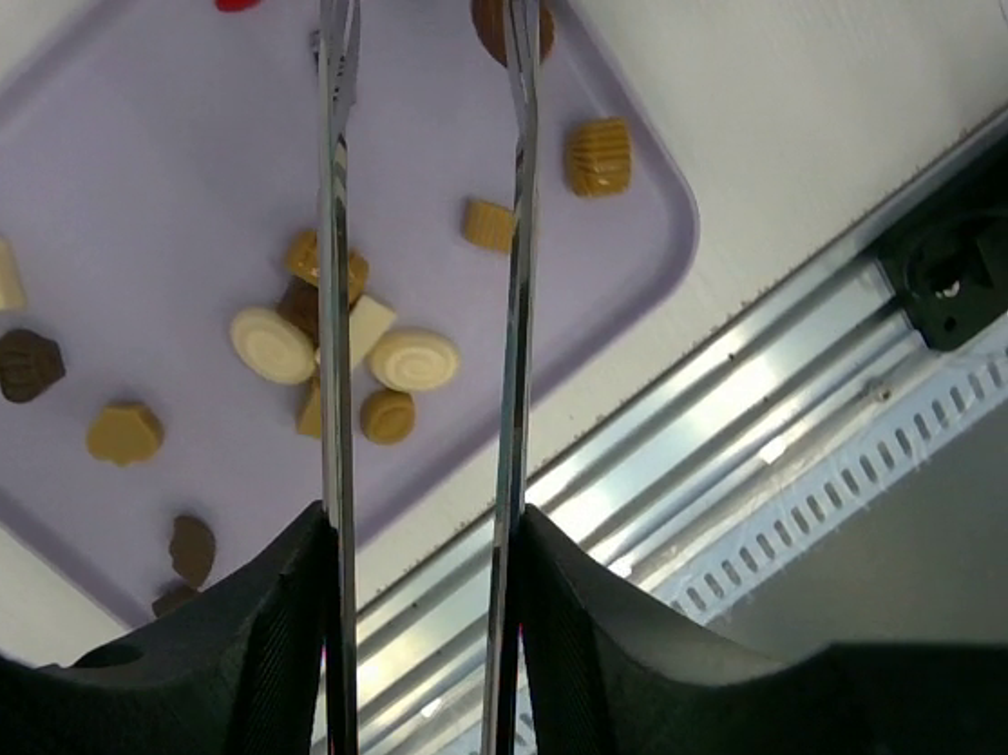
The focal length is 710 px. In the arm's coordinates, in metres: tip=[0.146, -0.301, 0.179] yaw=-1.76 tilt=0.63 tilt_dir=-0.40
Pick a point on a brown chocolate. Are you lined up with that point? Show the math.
Brown chocolate: pixel (28, 361)
Where the gripper would land if lowered vertically: (368, 382)
Offset right in the image ≈ -0.131 m
Offset up in the image ≈ 0.014 m
Image right, in the arm's axes = (cos(yaw), sin(yaw)) = (cos(-1.76), sin(-1.76)) = (-0.188, -0.982)
Image up, in the arm's axes = (-sin(yaw), cos(yaw)) = (0.982, -0.188)
Move = offset right × image right + offset up × image up = -0.131 × (-0.188, -0.982) + 0.014 × (0.982, -0.188) = (0.038, 0.126) m
Target = tip + move = (0.146, -0.301) + (0.038, 0.126) = (0.184, -0.175) m
Distance to move = √(0.038² + 0.126²) = 0.132 m
Lined up (within 0.02 m)? 0.132 ≥ 0.02, so no
